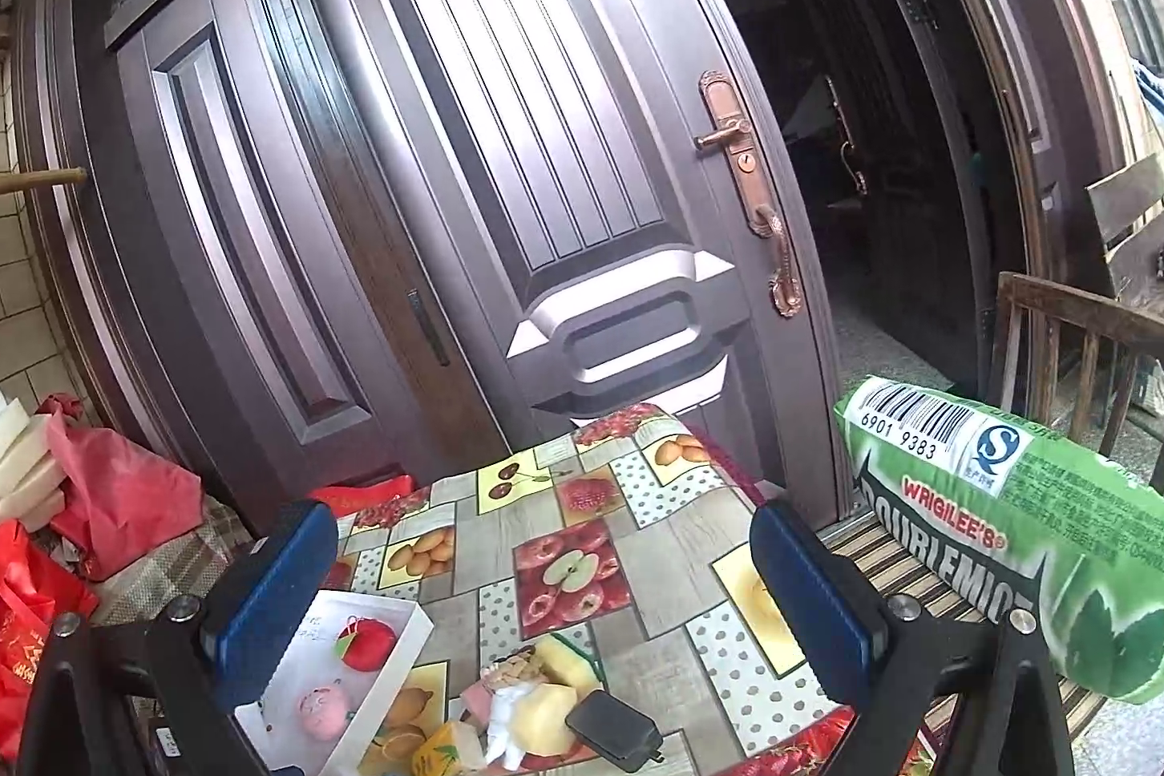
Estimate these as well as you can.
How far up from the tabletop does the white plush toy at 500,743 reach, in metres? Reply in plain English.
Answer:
The white plush toy at 500,743 rises 0.058 metres from the tabletop.
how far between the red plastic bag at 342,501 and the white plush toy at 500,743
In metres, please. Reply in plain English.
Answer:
The red plastic bag at 342,501 and the white plush toy at 500,743 are 0.872 metres apart.
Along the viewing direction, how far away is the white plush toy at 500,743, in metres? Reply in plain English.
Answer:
The distance between the lens and the white plush toy at 500,743 is 0.299 metres.
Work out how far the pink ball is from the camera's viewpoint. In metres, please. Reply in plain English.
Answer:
The estimated depth of the pink ball from the camera is 0.360 metres.
